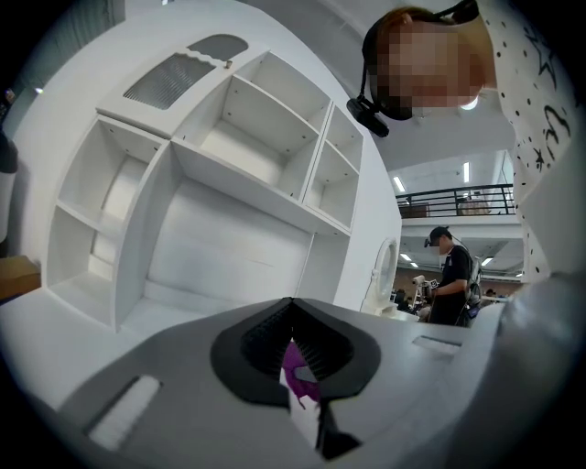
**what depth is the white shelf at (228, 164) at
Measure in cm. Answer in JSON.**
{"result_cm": 30.9}

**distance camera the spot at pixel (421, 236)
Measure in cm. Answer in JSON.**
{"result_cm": 281.5}

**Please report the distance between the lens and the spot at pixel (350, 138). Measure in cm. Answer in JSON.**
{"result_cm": 71.8}

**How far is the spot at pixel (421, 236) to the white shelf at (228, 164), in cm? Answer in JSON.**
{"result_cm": 432.0}

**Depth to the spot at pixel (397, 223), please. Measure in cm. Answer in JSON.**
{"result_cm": 175.9}

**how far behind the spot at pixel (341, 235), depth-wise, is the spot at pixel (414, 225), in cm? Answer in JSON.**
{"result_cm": 231.8}

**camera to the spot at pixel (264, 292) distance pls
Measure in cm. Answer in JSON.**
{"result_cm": 62.5}

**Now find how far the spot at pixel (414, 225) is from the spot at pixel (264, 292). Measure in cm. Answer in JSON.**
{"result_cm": 405.9}

